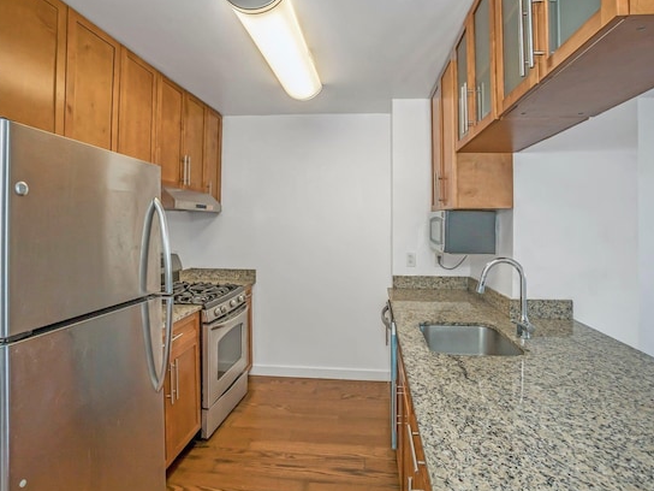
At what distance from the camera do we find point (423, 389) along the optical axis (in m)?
1.12

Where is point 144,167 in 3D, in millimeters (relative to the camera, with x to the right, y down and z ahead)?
(-743, -317, 1537)

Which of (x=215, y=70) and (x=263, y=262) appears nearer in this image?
(x=215, y=70)

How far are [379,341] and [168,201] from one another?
6.75 ft

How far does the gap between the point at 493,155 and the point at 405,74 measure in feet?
2.76

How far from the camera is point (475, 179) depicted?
207 cm

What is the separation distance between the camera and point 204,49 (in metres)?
2.13

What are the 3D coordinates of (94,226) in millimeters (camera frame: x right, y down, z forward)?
(-781, -63, 1267)

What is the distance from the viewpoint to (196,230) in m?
3.48

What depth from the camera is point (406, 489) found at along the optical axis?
1411 mm

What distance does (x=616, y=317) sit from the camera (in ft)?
6.22

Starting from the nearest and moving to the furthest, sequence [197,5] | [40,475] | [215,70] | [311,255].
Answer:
[40,475]
[197,5]
[215,70]
[311,255]

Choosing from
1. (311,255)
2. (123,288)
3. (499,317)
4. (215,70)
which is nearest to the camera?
(123,288)

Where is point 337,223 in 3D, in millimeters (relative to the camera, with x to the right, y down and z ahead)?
(91, -199, 3357)

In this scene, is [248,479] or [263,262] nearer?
[248,479]

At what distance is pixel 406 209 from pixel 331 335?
130 centimetres

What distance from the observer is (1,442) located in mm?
987

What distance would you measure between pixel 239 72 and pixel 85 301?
1.79 m

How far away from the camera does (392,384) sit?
228cm

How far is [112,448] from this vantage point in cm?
136

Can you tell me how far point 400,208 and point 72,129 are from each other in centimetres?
216

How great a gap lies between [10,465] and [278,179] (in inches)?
107

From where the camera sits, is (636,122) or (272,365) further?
(272,365)
